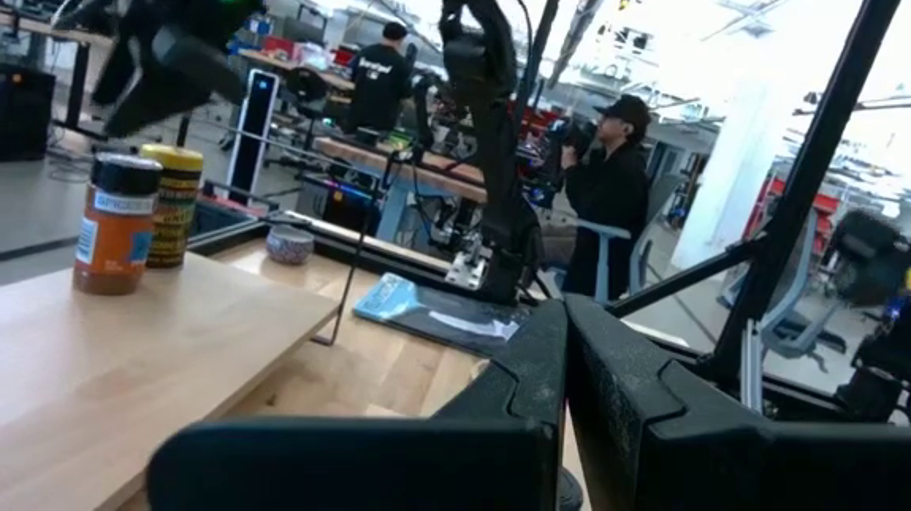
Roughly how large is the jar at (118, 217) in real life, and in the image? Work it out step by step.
True span ≈ 11.0 cm
Endpoints: (105, 293), (129, 155)
Apparent span = √((129 - 105)² + (293 - 155)²) = 140 px
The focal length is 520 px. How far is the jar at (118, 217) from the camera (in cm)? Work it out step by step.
Depth = focal length × true span / apparent span = 520 × 11.0 / 140 = 40.9 cm
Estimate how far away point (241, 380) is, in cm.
35.8
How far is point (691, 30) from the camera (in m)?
4.39
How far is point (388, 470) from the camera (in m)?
0.04
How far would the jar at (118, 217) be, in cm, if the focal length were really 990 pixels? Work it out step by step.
Depth = focal length × true span / apparent span = 990 × 11.0 / 140 = 77.8 cm
